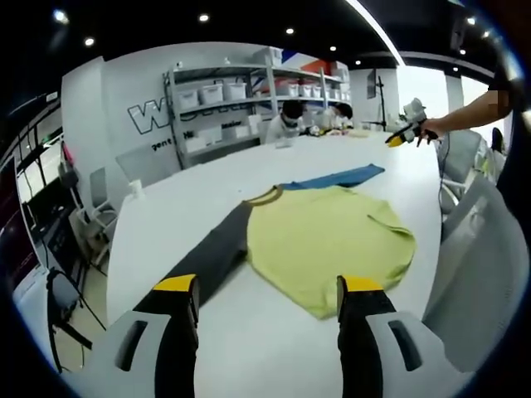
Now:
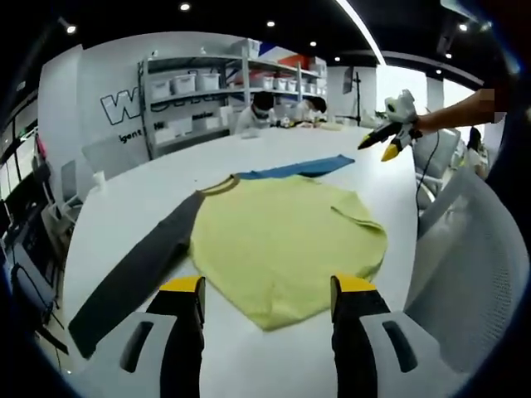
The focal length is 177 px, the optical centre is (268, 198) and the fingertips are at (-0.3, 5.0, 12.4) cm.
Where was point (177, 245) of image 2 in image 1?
[238, 252]
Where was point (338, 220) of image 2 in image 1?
[373, 227]
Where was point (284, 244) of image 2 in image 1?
[331, 248]
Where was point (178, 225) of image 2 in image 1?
[232, 234]
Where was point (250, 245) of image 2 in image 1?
[301, 250]
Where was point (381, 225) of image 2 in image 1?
[410, 231]
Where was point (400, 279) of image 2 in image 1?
[425, 279]
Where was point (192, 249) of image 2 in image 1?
[250, 254]
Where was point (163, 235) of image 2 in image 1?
[219, 242]
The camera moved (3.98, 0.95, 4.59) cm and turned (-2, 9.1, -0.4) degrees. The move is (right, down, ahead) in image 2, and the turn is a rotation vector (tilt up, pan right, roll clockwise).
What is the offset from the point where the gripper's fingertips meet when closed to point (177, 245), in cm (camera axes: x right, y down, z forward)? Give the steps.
Same point in image 1: (238, 252)
Lens distortion: too large to triangulate
Estimated depth ≈ 24.2 cm
Right of the camera ≈ -14.2 cm
Down from the camera ≈ 7.4 cm
Offset = (right, down, depth) − fingertips = (-14.2, 7.4, 24.2) − (-0.3, 5.0, 12.4) = (-13.9, 2.4, 11.8) cm
Is that point where the fingertips would close? no
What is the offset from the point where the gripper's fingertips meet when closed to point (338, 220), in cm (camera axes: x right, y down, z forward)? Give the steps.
Same point in image 1: (373, 227)
Lens distortion: too large to triangulate
Estimated depth ≈ 31.5 cm
Right of the camera ≈ 13.1 cm
Down from the camera ≈ 4.1 cm
Offset = (right, down, depth) − fingertips = (13.1, 4.1, 31.5) − (-0.3, 5.0, 12.4) = (13.4, -0.9, 19.1) cm
Is that point where the fingertips would close? no
